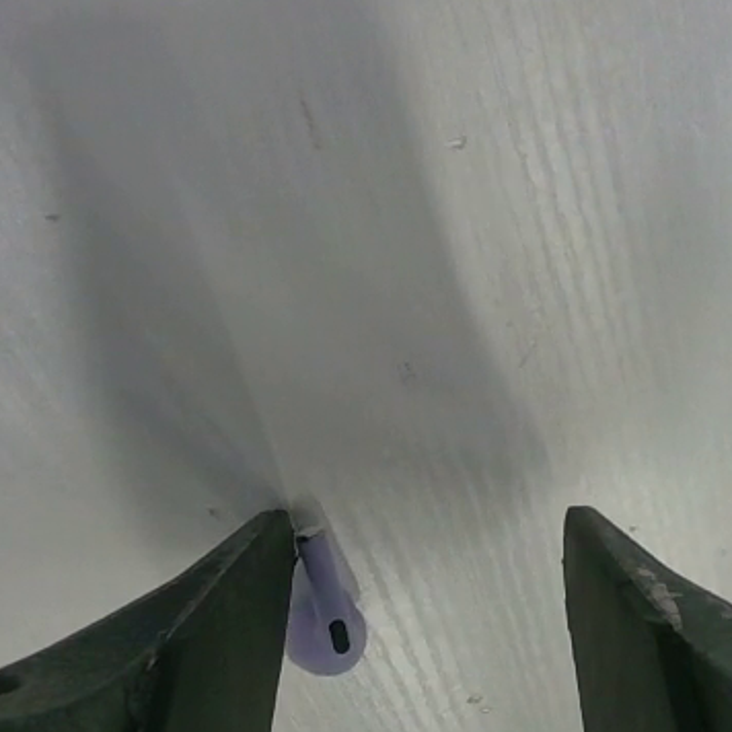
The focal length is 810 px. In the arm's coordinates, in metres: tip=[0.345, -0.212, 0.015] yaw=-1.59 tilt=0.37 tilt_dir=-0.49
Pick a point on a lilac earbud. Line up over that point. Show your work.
Lilac earbud: pixel (325, 624)
Spot straight below the gripper: (420, 508)
Gap right in the image ≈ -0.020 m
Gap up in the image ≈ -0.019 m
Image right, in the arm's axes = (cos(yaw), sin(yaw)) = (cos(-1.59), sin(-1.59)) = (-0.019, -1.000)
Image up, in the arm's axes = (-sin(yaw), cos(yaw)) = (1.000, -0.019)
Move = gap right * image right + gap up * image up = -0.020 * (-0.019, -1.000) + (-0.019) * (1.000, -0.019) = (-0.019, 0.020) m
Goal = tip + move = (0.345, -0.212) + (-0.019, 0.020) = (0.326, -0.192) m
Length of the move = sqrt((-0.019)^2 + 0.020^2) = 0.028 m
Lined up to begin with (within 0.02 m)? 0.028 >= 0.02, so no
